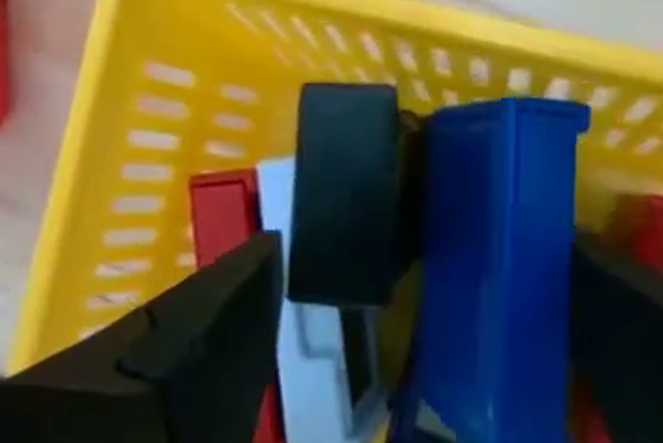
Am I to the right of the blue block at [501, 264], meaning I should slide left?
no
